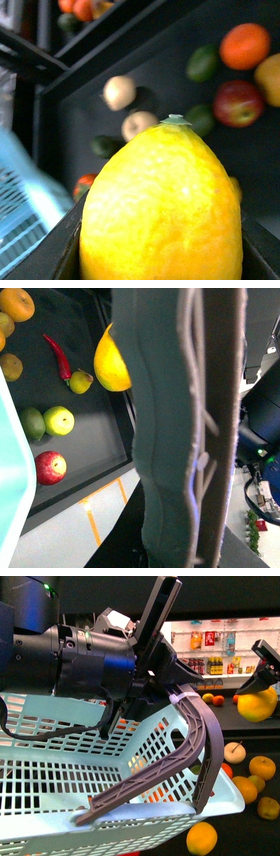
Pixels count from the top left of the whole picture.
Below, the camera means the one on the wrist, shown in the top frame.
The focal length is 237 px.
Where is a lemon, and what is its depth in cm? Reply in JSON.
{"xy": [162, 208], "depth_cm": 6.2}
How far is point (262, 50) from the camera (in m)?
0.406
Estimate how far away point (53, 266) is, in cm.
5.9
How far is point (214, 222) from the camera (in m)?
0.063
